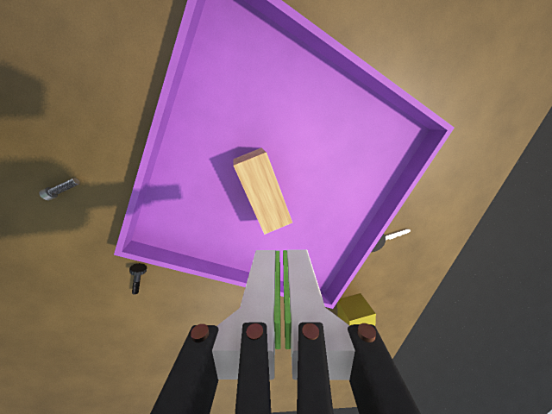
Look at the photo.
Prompt: Is the cube at 355,310 to your left, gripper-wise?
Response: No.

Prompt: Is the bolt at 137,271 to your left, gripper-wise?
Response: Yes.

Prompt: Is the bolt at 58,189 to your left, gripper-wise?
Response: Yes.

Prompt: Is the key to your left, gripper-wise?
Response: No.

Prompt: Is the block at 262,190 to your left, gripper-wise?
Response: Yes.

